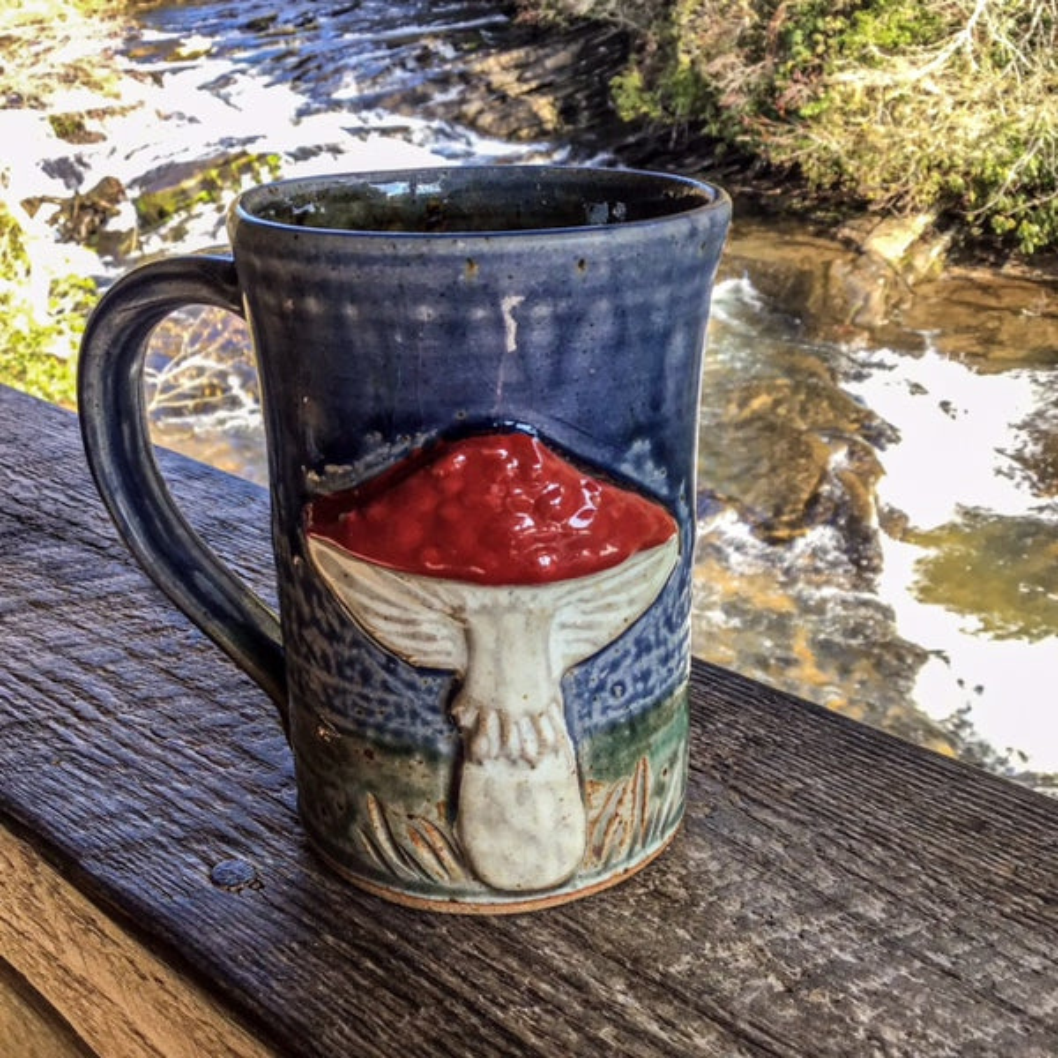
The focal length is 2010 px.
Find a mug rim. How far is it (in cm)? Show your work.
Position in the image: (485, 171)
Edge pixels: (231, 207), (729, 196)
Size in pixels = √((729 - 231)² + (207 - 196)²) = 498 px
Physical size ≈ 8.9 cm
Depth = focal length × physical size / size in pixels = 2010 × 8.9 / 498 = 35.9 cm
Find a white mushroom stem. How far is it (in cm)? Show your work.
Position in the image: (506, 692)
Edge pixels: (475, 586), (559, 882)
Size in pixels = √((559 - 475)² + (882 - 586)²) = 308 px
Physical size ≈ 5.2 cm
Depth = focal length × physical size / size in pixels = 2010 × 5.2 / 308 = 33.9 cm
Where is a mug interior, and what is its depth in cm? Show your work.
Position in the image: (478, 198)
Edge pixels: (238, 205), (718, 194)
Size in pixels = √((718 - 238)² + (205 - 194)²) = 480 px
Physical size ≈ 9.1 cm
Depth = focal length × physical size / size in pixels = 2010 × 9.1 / 480 = 38.1 cm
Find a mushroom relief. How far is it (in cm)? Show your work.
Position in the image: (499, 619)
Edge pixels: (468, 439), (549, 887)
Size in pixels = √((549 - 468)² + (887 - 439)²) = 455 px
Physical size ≈ 7.6 cm
Depth = focal length × physical size / size in pixels = 2010 × 7.6 / 455 = 33.6 cm
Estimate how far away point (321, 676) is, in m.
0.353
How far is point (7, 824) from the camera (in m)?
0.389
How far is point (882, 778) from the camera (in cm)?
39.7
